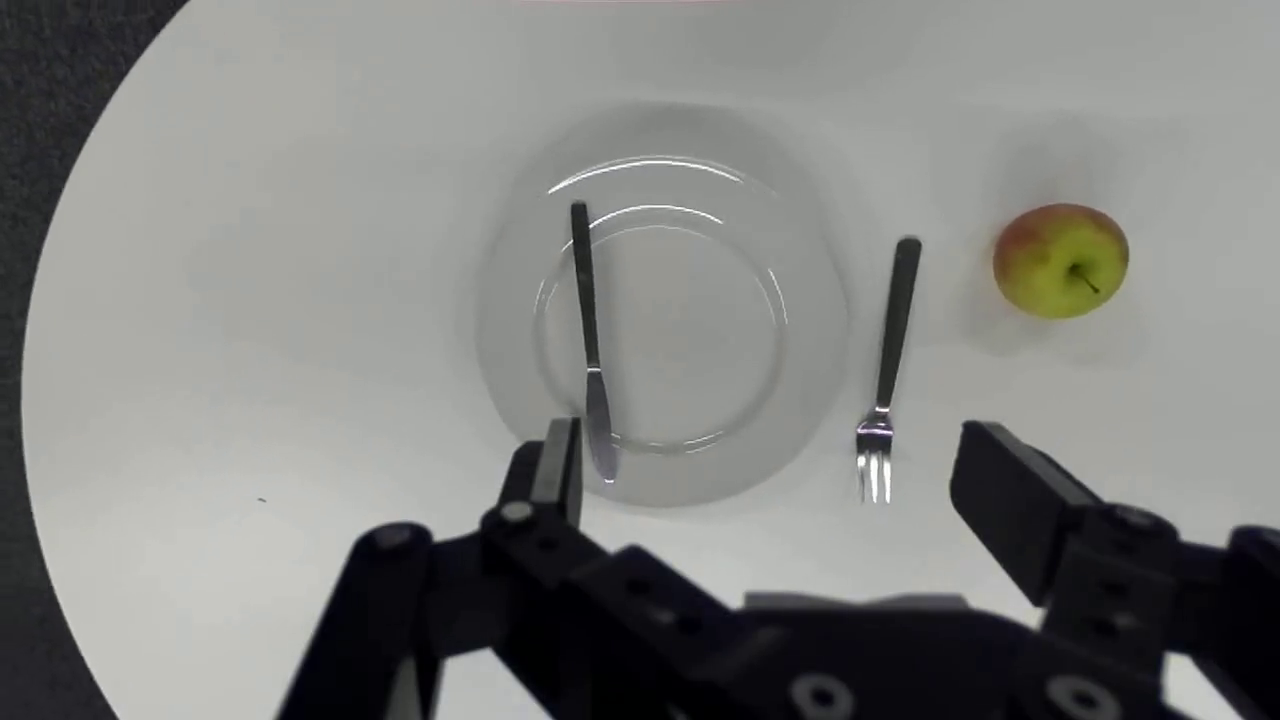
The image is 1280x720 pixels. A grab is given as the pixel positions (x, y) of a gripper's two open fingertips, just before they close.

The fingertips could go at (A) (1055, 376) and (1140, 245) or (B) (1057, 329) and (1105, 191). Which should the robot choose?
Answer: B

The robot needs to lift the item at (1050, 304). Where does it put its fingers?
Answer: [[1013, 326], [1097, 190]]

